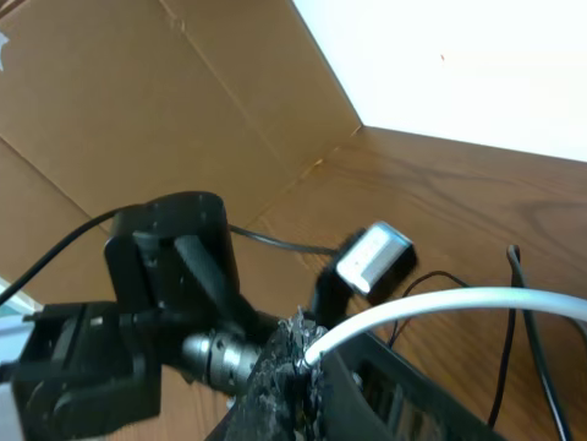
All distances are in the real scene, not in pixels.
Find the distance between pixel (548, 131) and pixel (9, 349). 62.6 cm
Relative to the camera, is pixel (32, 38) farther off than pixel (548, 131)? (Y/N) Y
Which would the camera see as farther away: pixel (180, 286) or pixel (286, 47)? pixel (286, 47)
Can you tell how far pixel (113, 322) is from the camera? 25.8 cm
How far away from the viewer does pixel (440, 316) sit? 47.5 cm
From where this photo was taken, how far away is pixel (9, 349)? 22.3 cm
